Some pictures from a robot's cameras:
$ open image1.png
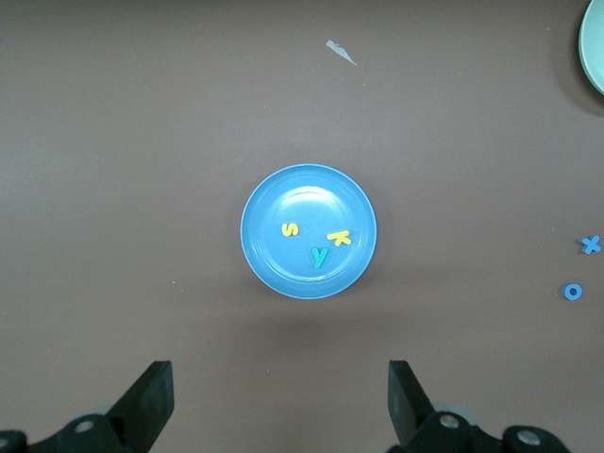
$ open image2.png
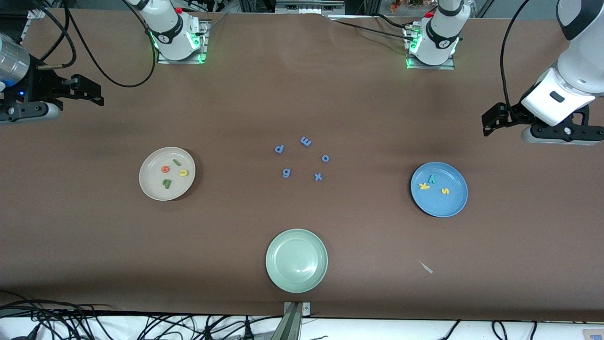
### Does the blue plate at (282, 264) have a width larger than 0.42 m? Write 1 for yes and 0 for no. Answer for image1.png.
0

